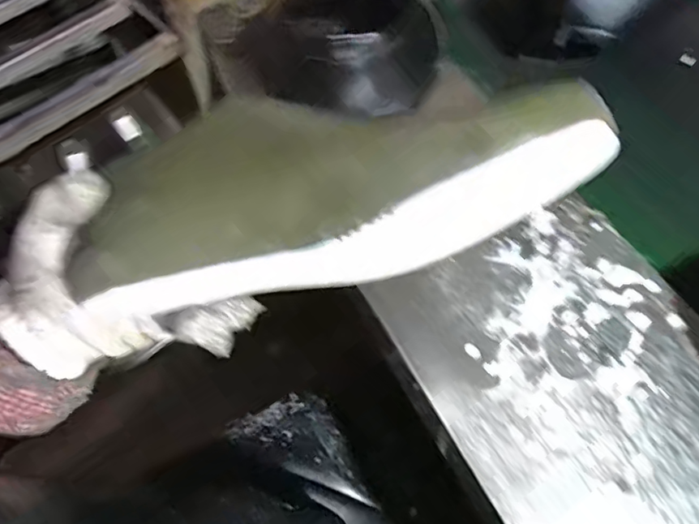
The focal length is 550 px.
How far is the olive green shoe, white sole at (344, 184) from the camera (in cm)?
27.8
